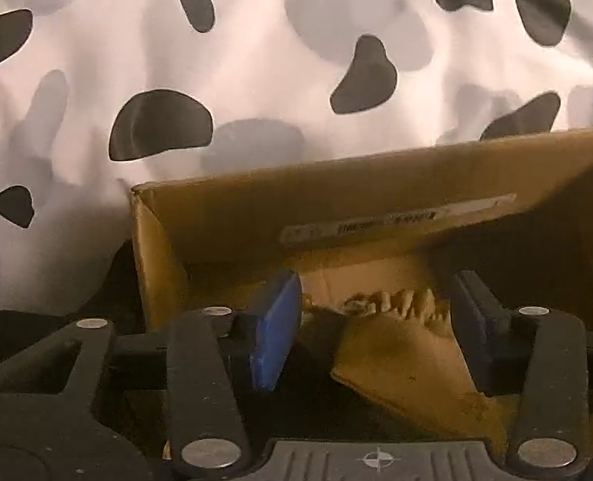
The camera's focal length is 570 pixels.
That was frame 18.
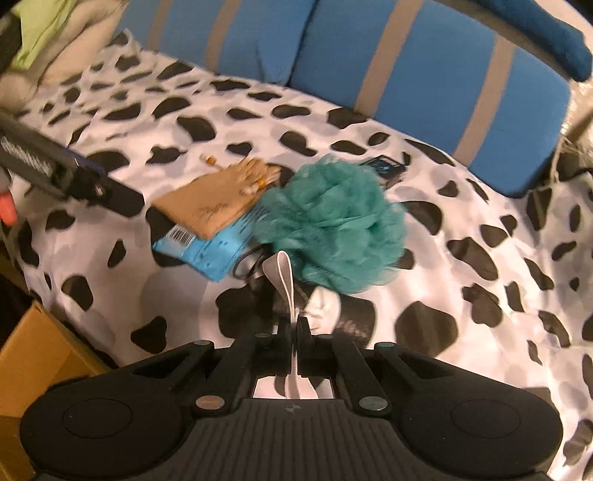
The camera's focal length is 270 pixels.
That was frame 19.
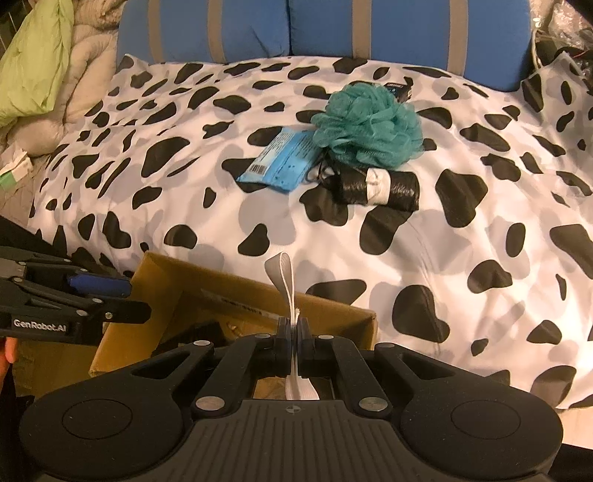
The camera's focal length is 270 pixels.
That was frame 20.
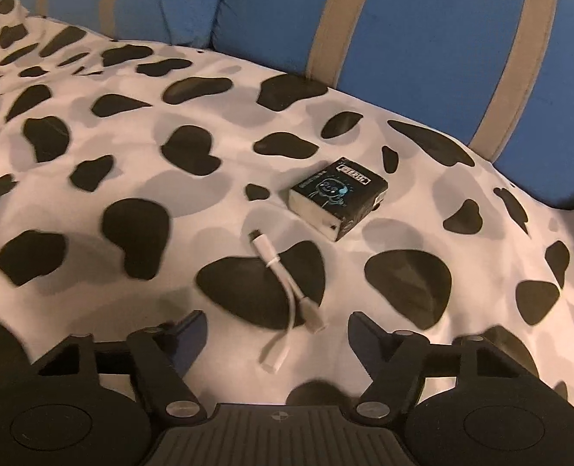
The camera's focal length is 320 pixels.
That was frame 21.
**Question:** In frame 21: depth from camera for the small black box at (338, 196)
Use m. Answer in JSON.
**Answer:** {"answer_m": 0.244}

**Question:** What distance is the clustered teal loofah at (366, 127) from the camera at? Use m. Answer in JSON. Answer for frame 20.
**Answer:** {"answer_m": 0.261}

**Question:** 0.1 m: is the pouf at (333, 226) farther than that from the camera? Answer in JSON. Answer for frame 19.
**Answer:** {"answer": true}

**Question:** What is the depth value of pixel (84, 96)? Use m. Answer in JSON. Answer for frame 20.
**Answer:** {"answer_m": 0.568}

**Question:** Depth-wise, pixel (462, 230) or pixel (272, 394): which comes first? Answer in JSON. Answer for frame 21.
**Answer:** {"answer": "pixel (272, 394)"}

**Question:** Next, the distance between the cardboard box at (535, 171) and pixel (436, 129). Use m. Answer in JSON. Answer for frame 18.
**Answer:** {"answer_m": 0.057}

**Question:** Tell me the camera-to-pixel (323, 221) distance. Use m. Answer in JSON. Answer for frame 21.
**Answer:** {"answer_m": 0.241}

